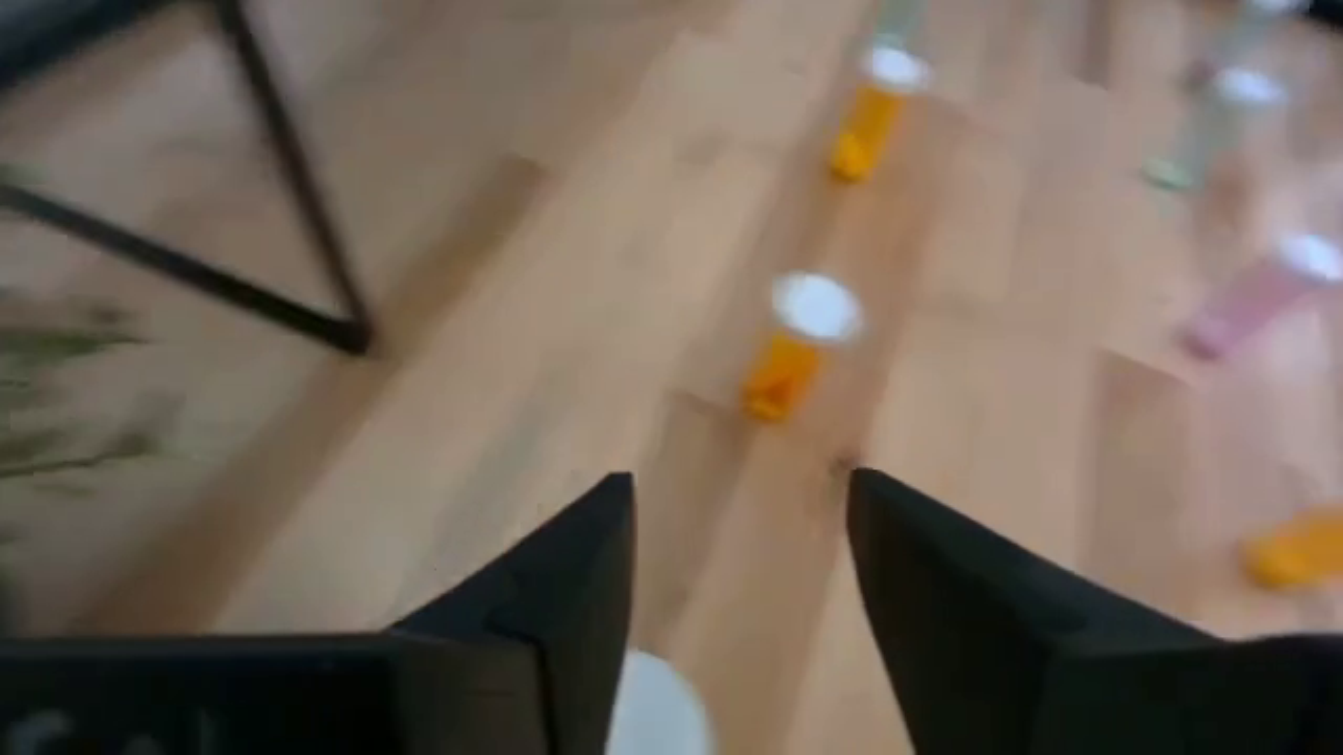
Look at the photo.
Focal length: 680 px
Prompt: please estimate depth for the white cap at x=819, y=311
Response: ~22.3 centimetres

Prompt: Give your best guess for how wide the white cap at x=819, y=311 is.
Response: ~2.9 centimetres

